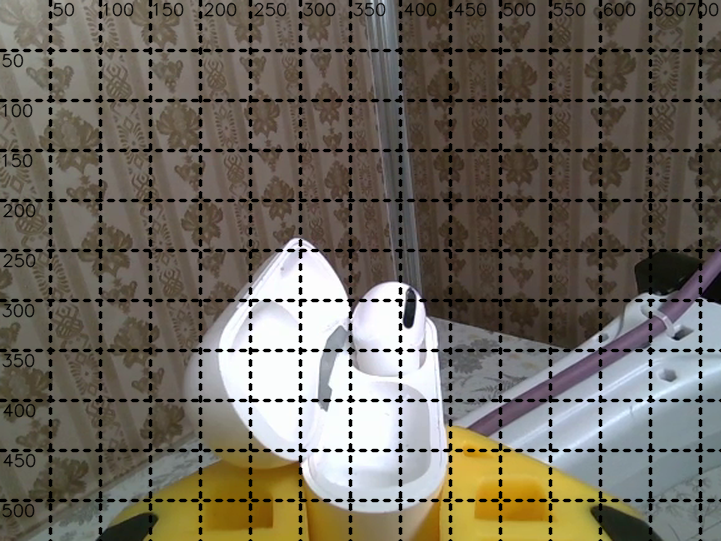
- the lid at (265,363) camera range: 7.3 cm
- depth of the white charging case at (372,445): 7.5 cm
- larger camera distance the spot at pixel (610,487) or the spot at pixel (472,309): the spot at pixel (472,309)
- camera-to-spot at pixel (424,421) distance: 7.7 cm
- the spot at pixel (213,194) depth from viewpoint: 73.2 cm
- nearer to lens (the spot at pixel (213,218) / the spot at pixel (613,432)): the spot at pixel (613,432)
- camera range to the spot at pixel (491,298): 95.9 cm
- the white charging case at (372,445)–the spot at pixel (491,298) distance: 92.1 cm
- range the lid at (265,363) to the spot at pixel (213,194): 70.2 cm
